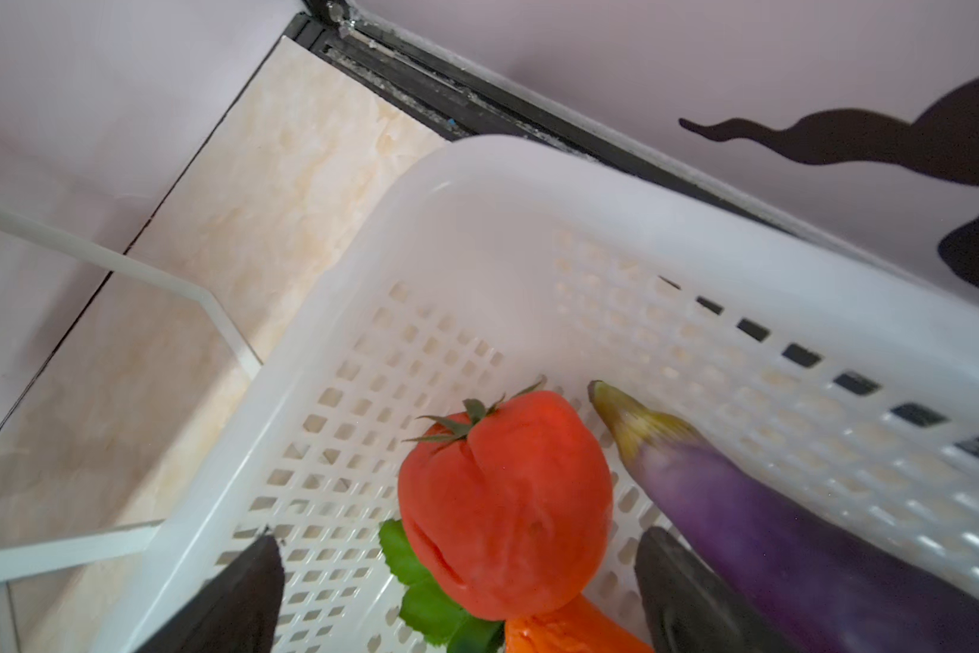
**Question:** Gripper-frame vertical error to the white basket at [461, 220]? Measure in meters. Leave out the unit. Use signs: + is down.
**Answer:** -0.058

**Question:** What's the remaining forward stroke to the red tomato at [504, 504]? Measure in meters. Leave out the unit.
**Answer:** 0.017

**Question:** Project the fingertip-to-white basket at [461, 220] vector onto the approach axis: how long is it? Measure in meters. Leave out the unit.
**Answer:** 0.065

**Question:** How far apart are the jaw tips and the purple eggplant at [771, 541]? Measure in meters. Leave out the unit.
**Answer:** 0.099

**Question:** how far left or right do the fingers have to go to be in line with the red tomato at [504, 504]
Measure in meters. Leave out the unit. Positive means left.
**Answer:** -0.014

